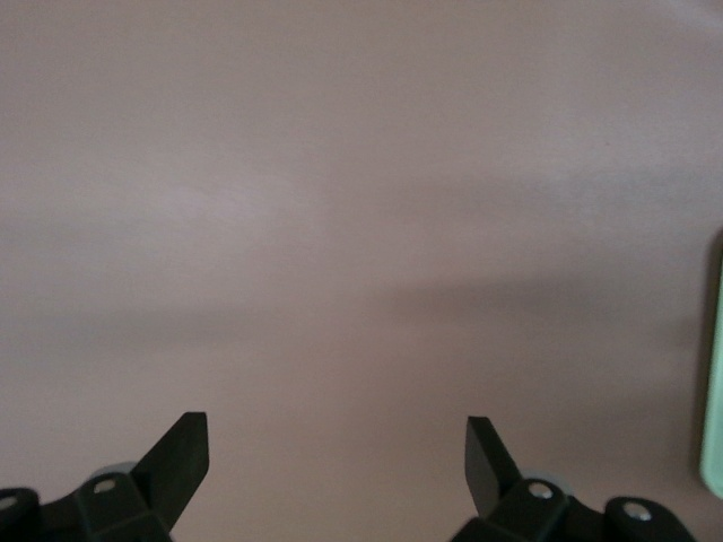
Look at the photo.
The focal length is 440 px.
Query: Can you tell how far pixel (266, 197) is from the camera?
a. 0.65 m
b. 1.11 m
c. 0.22 m
d. 0.38 m
Result: d.
Query: What's the length of the vector from pixel (266, 197) to pixel (485, 185)?
a. 0.19 m
b. 0.39 m
Result: a.
Query: How far apart are pixel (453, 347) and pixel (250, 244) in real space, point to point?
a. 0.09 m
b. 0.20 m
Result: b.
Query: Give the depth of pixel (360, 294) relative to the camera.
a. 0.39 m
b. 0.25 m
Result: a.
